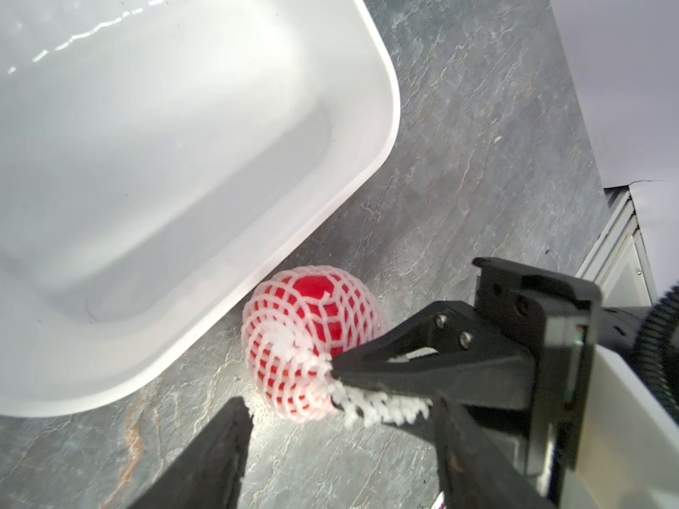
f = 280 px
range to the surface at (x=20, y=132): 14.5 cm
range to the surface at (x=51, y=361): 13.1 cm
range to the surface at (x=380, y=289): 26.1 cm
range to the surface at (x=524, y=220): 35.5 cm
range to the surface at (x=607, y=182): 47.5 cm
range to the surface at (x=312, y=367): 13.4 cm
